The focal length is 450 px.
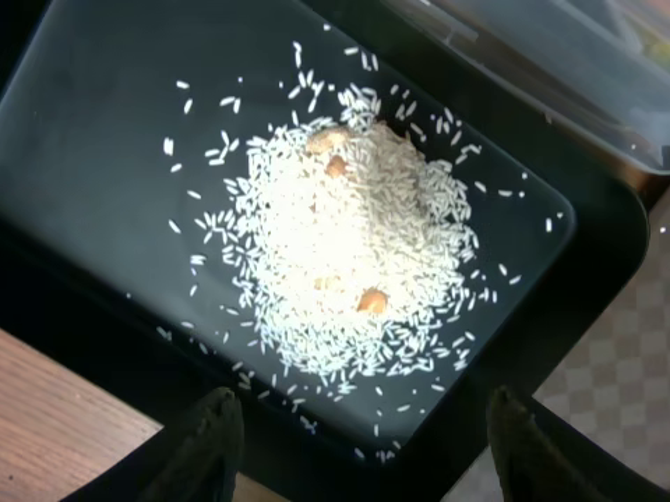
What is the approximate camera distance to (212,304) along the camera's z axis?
22.2 cm

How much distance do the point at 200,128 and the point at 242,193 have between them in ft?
0.109

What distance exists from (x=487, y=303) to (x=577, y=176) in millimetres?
69

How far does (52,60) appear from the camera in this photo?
0.204 metres

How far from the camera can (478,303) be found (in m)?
0.213

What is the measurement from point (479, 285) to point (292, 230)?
91mm

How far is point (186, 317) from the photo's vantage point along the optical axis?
22.4 cm

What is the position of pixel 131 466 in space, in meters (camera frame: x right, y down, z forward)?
(-0.028, 0.029, 0.063)

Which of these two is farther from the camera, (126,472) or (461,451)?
(461,451)

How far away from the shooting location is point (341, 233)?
0.201 meters

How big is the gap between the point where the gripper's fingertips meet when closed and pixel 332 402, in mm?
140

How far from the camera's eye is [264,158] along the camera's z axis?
20.5 centimetres

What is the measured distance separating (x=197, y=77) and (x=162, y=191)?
53 mm

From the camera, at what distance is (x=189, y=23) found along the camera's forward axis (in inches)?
7.74

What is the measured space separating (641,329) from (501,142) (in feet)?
0.378

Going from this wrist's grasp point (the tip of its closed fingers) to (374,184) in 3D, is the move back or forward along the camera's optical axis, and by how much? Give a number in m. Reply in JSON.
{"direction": "forward", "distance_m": 0.098}

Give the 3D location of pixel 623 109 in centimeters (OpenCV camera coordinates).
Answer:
(12.0, -5.9, 18.1)

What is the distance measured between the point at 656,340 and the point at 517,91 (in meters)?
0.140

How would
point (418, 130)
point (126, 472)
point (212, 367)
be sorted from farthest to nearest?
point (212, 367) → point (418, 130) → point (126, 472)

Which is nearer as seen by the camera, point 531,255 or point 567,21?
point 567,21

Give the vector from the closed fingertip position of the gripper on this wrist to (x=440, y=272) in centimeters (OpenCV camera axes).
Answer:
(4.5, -2.4, 11.4)

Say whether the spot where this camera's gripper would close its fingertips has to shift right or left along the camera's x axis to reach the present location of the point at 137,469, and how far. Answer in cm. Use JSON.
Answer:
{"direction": "left", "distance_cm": 3.1}

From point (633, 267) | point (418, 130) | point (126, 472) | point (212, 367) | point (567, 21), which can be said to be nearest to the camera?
point (126, 472)

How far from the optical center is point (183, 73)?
0.201 m

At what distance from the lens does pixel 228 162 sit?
0.207 m

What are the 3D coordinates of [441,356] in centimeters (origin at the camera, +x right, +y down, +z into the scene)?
(5.3, 5.2, 22.0)

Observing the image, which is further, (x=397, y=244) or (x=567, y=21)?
(x=397, y=244)
